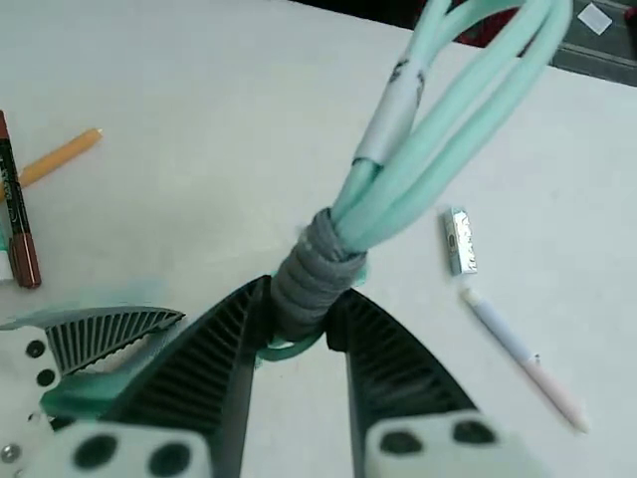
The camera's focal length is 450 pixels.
<question>How far off is the small boxed eraser seen at 458,240 from whoever took this picture? Write numbers in words.</question>
<answer>Sixteen inches.</answer>
<question>How far off is the pastel pen seen at 523,353 from whoever took this picture? Write numbers in words.</question>
<answer>Fifteen inches.</answer>
<question>How far off is pixel 407,109 from whoever took this picture? Write numbers in words.</question>
<answer>Five inches.</answer>
